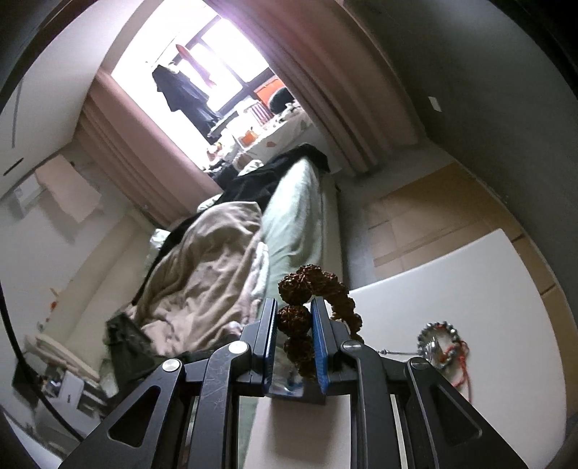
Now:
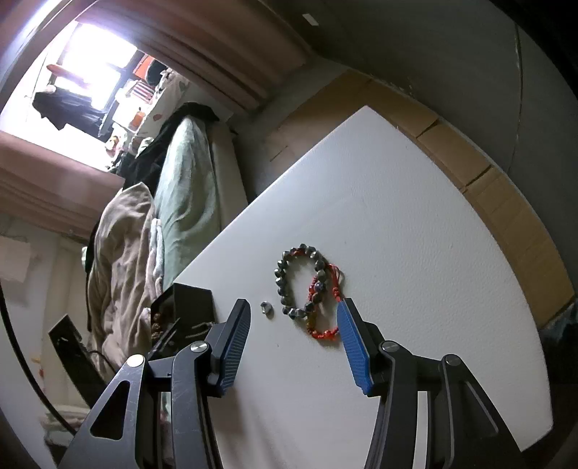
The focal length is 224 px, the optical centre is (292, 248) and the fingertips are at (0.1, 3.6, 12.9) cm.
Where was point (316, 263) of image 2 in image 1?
[454, 337]
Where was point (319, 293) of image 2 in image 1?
[451, 359]
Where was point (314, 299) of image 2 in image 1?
[447, 362]
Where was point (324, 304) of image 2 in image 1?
[451, 367]
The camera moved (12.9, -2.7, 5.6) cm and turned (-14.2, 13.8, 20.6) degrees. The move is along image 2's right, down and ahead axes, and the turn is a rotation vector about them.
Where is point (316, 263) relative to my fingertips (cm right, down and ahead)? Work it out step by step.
Same point in image 1: (454, 337)
Lens distortion: too large to triangulate
Depth ≈ 19.0 cm
Right of the camera = (x - centre x) * depth / focal length = (316 - 292) * 19.0 / 224 = 2.0 cm
Down from the camera = (y - centre y) * depth / focal length = (263 - 248) * 19.0 / 224 = 1.3 cm
From the fingertips = (right, down, depth) - fingertips = (2.0, 1.3, 19.0) - (0.1, 3.6, 12.9) = (1.9, -2.3, 6.1) cm
Would the fingertips close on that exact spot? no
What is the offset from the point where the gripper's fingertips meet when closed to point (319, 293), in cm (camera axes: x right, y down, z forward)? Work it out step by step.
Same point in image 1: (451, 359)
Lens distortion: too large to triangulate
Depth ≈ 18.5 cm
Right of the camera = (x - centre x) * depth / focal length = (319 - 292) * 18.5 / 224 = 2.2 cm
Down from the camera = (y - centre y) * depth / focal length = (293 - 248) * 18.5 / 224 = 3.7 cm
From the fingertips = (right, down, depth) - fingertips = (2.2, 3.7, 18.5) - (0.1, 3.6, 12.9) = (2.1, 0.1, 5.6) cm
Would the fingertips close on that exact spot? no
